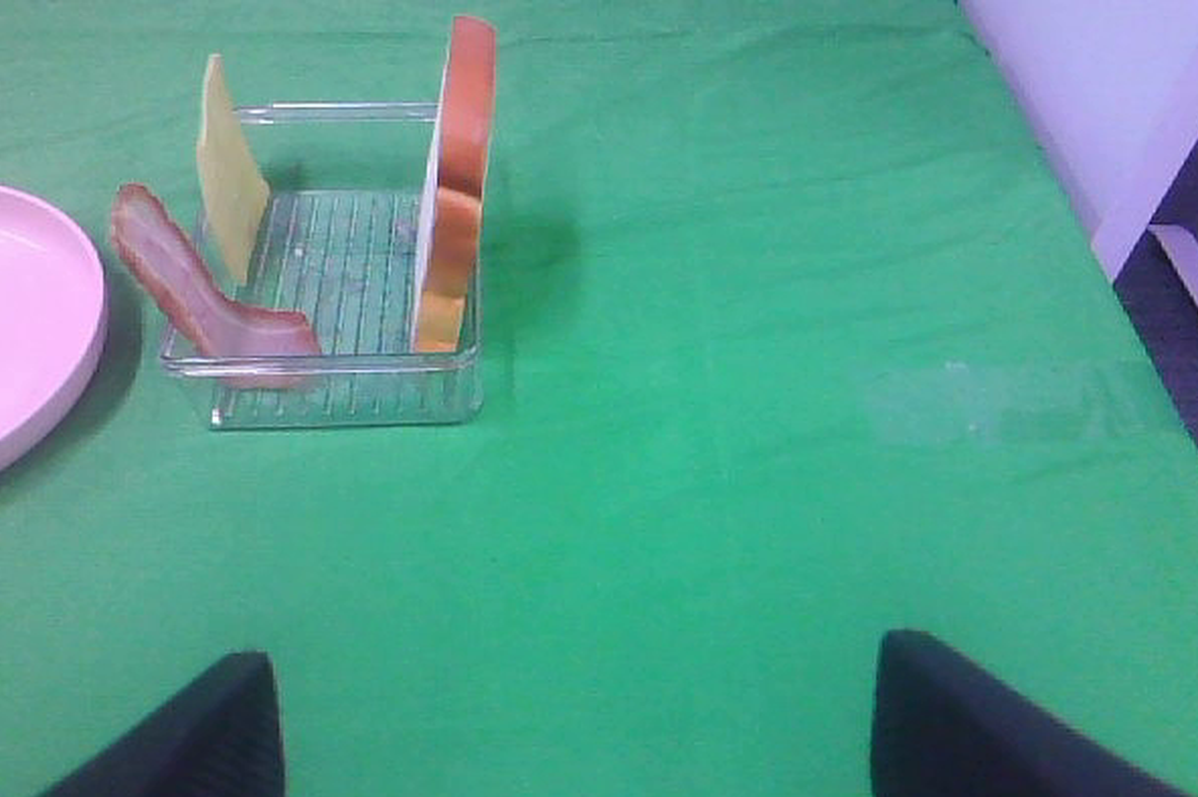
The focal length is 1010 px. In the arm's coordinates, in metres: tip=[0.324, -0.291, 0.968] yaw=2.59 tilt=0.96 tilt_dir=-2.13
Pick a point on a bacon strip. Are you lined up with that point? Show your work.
Bacon strip: pixel (225, 328)
Where the gripper would land, going straight down: below the image
Gap right in the image ≈ -0.145 m
Gap up in the image ≈ 0.270 m
Image right, in the arm's axes = (cos(yaw), sin(yaw)) = (cos(2.59), sin(2.59)) = (-0.852, 0.524)
Image up, in the arm's axes = (-sin(yaw), cos(yaw)) = (-0.524, -0.852)
Move = gap right * image right + gap up * image up = -0.145 * (-0.852, 0.524) + 0.270 * (-0.524, -0.852) = (-0.018, -0.306) m
Goal = tip + move = (0.324, -0.291) + (-0.018, -0.306) = (0.306, -0.597) m
Distance to move = sqrt((-0.018)^2 + (-0.306)^2) = 0.307 m
Lined up (within 0.02 m)? 0.307 >= 0.02, so no
